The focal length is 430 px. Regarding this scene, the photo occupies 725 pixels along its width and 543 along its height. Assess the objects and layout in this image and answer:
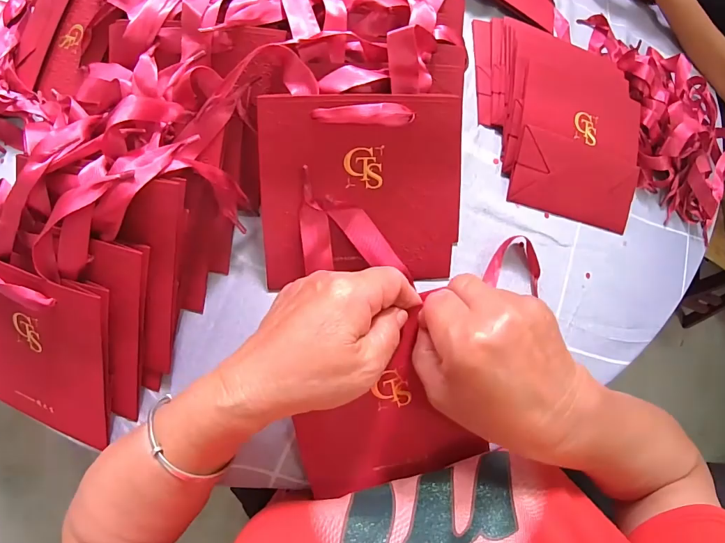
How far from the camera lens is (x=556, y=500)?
0.22 meters

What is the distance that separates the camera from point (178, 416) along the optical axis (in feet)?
0.69

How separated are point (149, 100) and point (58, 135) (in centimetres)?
6.6

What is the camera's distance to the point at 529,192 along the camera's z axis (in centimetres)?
35.0

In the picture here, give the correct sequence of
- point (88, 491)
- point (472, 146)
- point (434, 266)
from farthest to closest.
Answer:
point (472, 146) > point (434, 266) > point (88, 491)

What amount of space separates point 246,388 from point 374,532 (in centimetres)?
12.6

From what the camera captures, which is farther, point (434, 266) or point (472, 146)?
point (472, 146)

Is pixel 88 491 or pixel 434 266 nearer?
pixel 88 491

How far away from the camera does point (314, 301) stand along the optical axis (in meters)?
0.22

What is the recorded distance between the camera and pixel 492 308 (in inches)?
8.17

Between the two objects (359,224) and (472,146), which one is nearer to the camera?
(359,224)

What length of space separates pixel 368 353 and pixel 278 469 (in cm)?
13.9

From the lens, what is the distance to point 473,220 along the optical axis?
34.5 centimetres

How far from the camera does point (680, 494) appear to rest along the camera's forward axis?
0.22 m

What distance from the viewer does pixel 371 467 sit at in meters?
0.28

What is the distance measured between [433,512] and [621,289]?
0.27m

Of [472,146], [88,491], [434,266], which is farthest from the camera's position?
[472,146]

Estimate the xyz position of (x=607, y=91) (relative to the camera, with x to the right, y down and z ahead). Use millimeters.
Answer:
(245, -175, 347)

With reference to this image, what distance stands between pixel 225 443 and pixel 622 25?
26.24 inches

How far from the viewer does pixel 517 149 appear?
0.34 m

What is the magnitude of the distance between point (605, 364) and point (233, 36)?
0.41 m

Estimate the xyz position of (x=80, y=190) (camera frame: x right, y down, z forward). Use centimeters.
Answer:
(-16.1, -4.5, 20.3)

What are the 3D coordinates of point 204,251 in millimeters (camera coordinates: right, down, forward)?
(-109, -13, 282)
